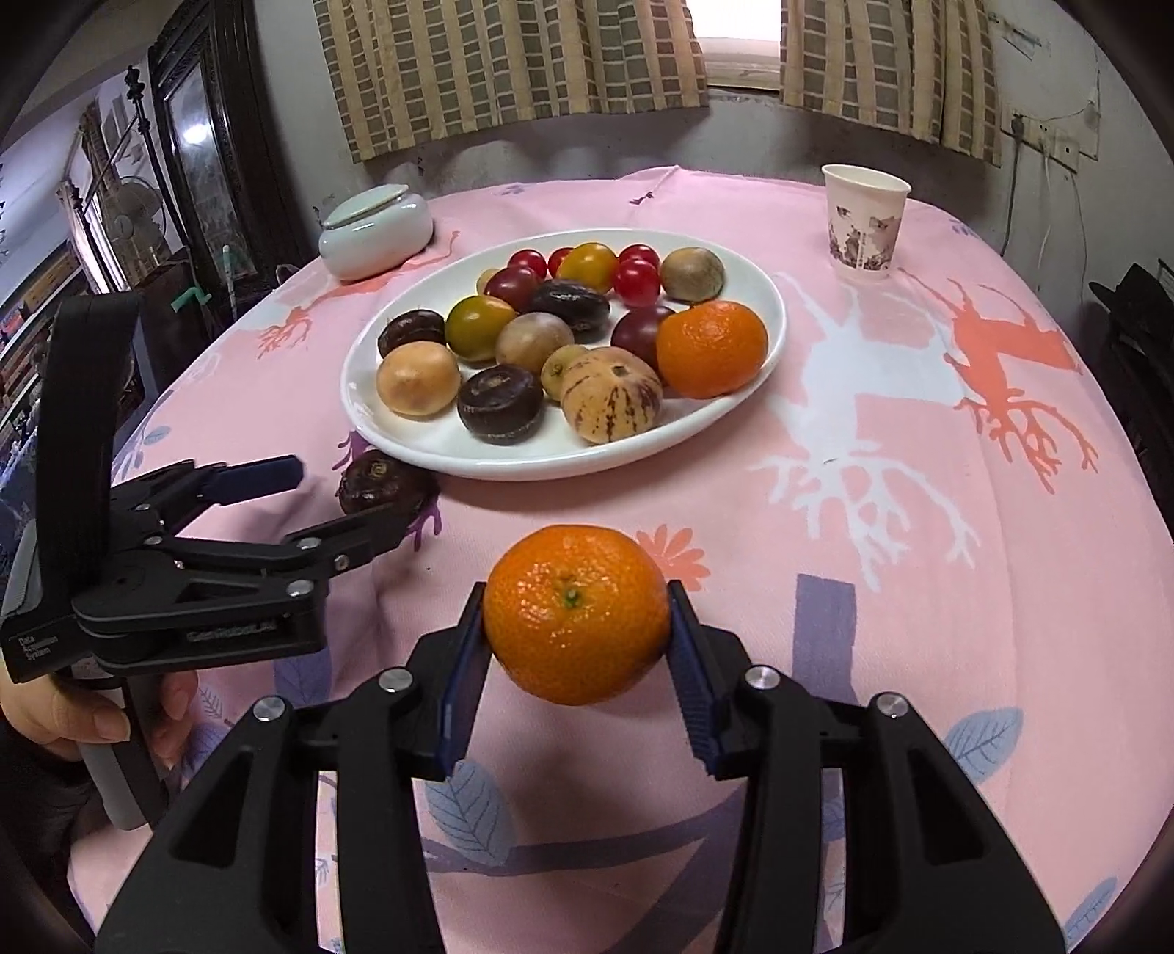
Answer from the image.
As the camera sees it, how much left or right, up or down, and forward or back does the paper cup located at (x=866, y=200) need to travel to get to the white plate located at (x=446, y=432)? 270 millimetres to the left / 174 millimetres down / 7 millimetres back
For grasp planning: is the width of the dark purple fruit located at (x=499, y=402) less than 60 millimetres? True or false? True
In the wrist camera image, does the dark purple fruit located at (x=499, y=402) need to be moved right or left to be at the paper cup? Right
